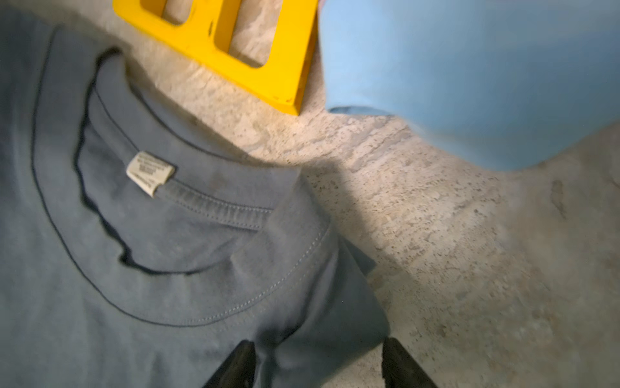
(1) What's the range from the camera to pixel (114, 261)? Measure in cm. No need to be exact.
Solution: Roughly 12 cm
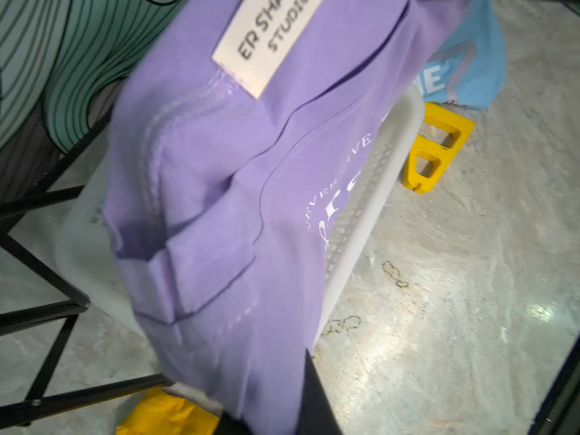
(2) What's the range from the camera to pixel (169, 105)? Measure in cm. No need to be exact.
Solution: Roughly 6 cm
